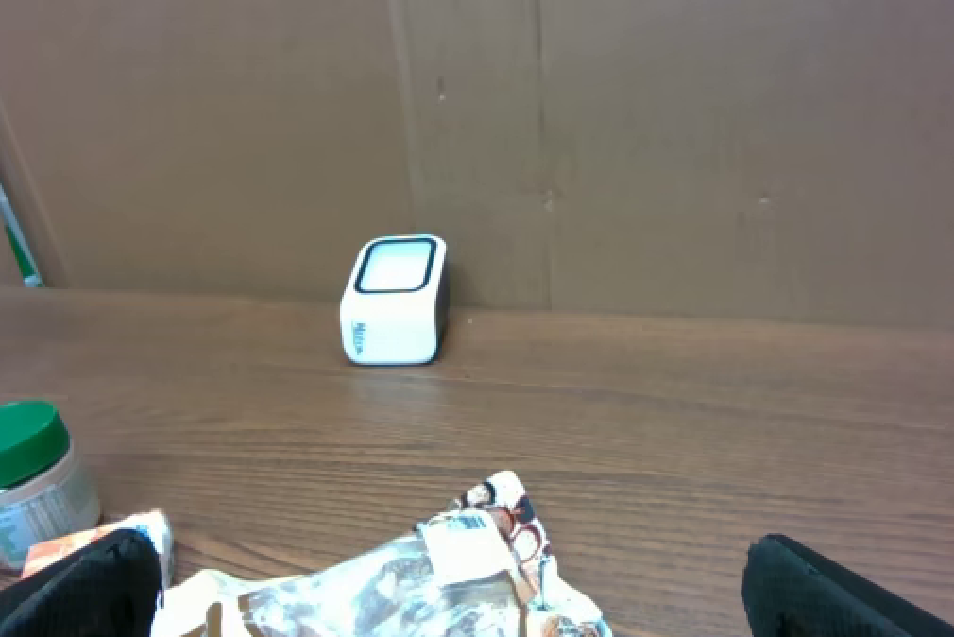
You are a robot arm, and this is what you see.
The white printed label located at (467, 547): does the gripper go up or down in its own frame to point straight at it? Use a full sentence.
For pointing at the white printed label located at (467, 547), the required vertical shift in gripper coordinates is down.
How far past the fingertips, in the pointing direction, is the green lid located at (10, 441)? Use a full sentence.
The approach-axis offset between the TCP and the green lid located at (10, 441) is 0.217 meters.
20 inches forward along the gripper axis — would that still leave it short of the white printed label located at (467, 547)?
No.
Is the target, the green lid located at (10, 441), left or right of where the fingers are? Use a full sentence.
With the gripper as reference, the green lid located at (10, 441) sits to the left.
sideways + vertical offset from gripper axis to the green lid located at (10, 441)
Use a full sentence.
In gripper coordinates, pointing the fingers straight at the green lid located at (10, 441) calls for a shift of 0.255 meters to the left and 0.126 meters down.
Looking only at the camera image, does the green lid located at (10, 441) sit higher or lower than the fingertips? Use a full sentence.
In the camera image, the green lid located at (10, 441) appears higher than the fingertips.
